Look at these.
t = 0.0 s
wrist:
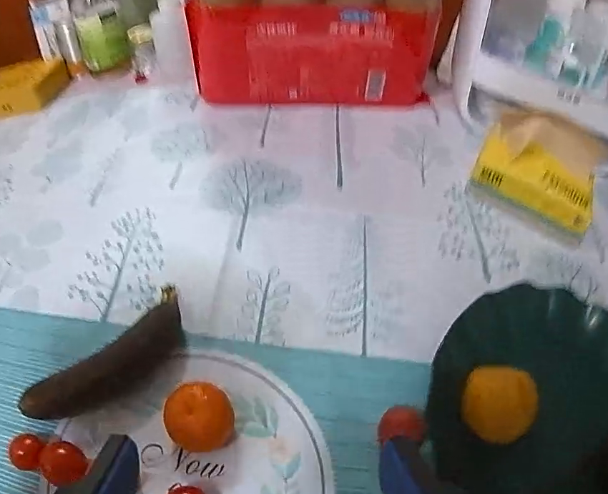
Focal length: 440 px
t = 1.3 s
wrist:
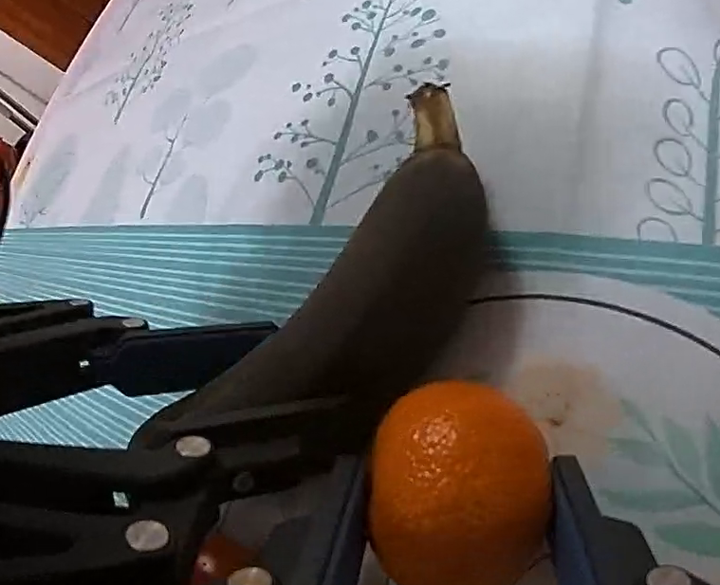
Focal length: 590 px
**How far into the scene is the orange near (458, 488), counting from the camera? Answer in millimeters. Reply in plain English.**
The distance between the lens and the orange near (458, 488) is 95 millimetres.

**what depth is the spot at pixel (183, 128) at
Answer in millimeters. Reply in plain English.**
As far as I can tell, the spot at pixel (183, 128) is 290 millimetres from the camera.

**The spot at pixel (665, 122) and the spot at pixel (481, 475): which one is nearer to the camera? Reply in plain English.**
Of the spot at pixel (665, 122) and the spot at pixel (481, 475), nearest the camera position is the spot at pixel (481, 475).

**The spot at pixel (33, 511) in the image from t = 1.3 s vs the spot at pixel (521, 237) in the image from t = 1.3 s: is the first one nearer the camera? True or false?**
True.

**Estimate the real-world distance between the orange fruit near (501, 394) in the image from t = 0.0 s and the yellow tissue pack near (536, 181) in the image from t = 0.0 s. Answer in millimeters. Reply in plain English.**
The distance of the orange fruit near (501, 394) in the image from t = 0.0 s from the yellow tissue pack near (536, 181) in the image from t = 0.0 s is about 240 millimetres.

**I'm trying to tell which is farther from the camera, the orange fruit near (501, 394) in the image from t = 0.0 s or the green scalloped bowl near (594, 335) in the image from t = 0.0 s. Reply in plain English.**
Checking the orange fruit near (501, 394) in the image from t = 0.0 s against the green scalloped bowl near (594, 335) in the image from t = 0.0 s, the farther from the camera turns out to be the green scalloped bowl.

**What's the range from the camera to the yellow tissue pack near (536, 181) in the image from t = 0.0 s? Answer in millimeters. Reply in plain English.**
The camera is separated from the yellow tissue pack near (536, 181) in the image from t = 0.0 s by 388 millimetres.

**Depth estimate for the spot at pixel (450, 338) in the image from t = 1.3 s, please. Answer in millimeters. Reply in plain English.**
Looking through the camera, the spot at pixel (450, 338) in the image from t = 1.3 s is about 152 millimetres away.

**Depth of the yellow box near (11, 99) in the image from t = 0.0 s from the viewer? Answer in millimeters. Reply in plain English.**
The camera sees the yellow box near (11, 99) in the image from t = 0.0 s at a depth of 531 millimetres.

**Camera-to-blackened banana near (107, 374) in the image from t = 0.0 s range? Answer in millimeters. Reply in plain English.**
In camera coordinates, the blackened banana near (107, 374) in the image from t = 0.0 s has a depth of 265 millimetres.

